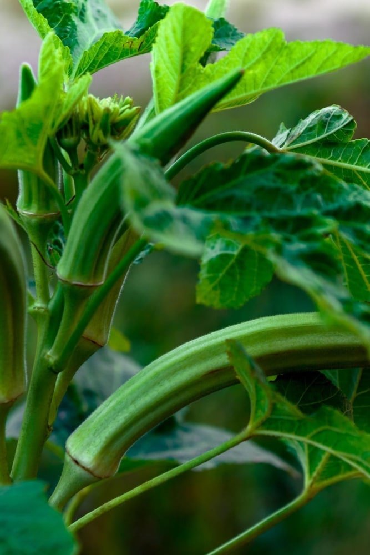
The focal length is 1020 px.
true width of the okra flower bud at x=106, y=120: 3 centimeters.
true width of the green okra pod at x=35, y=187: 2 centimeters.
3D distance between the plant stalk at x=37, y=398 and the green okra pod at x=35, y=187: 11 centimeters.
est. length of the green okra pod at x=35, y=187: 10 centimeters.
